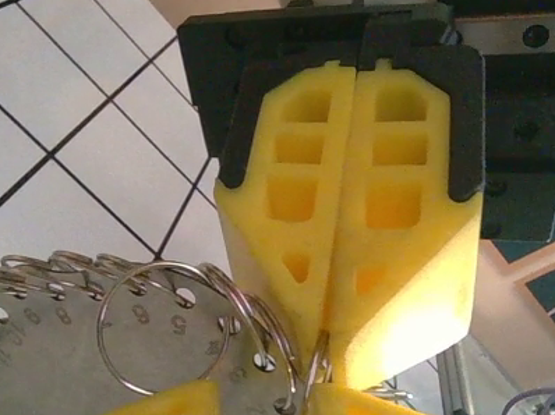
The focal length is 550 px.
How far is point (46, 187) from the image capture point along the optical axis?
339 mm

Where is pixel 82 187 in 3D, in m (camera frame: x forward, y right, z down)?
(0.365, -0.131, -0.014)

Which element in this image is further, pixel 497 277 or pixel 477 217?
pixel 497 277

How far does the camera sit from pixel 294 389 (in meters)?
0.096

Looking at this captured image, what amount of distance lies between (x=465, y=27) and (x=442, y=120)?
1.78 inches

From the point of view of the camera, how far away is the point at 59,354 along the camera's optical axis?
10.5 centimetres

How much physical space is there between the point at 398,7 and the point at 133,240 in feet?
0.921

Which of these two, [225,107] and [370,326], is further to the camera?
[225,107]

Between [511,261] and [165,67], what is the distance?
0.564 metres

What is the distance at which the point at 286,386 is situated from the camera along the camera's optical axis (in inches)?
3.80

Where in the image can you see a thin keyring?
(320, 359)

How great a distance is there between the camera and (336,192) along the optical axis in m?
0.104

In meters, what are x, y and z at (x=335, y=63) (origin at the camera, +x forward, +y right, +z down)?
(0.124, 0.013, -0.032)

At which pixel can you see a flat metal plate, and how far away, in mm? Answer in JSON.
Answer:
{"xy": [49, 358], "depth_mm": 105}

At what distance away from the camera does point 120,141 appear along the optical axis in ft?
1.389

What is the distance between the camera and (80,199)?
35.7cm

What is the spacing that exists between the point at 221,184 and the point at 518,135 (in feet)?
0.283

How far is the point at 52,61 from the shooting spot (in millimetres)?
407

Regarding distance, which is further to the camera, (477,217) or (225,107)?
(225,107)
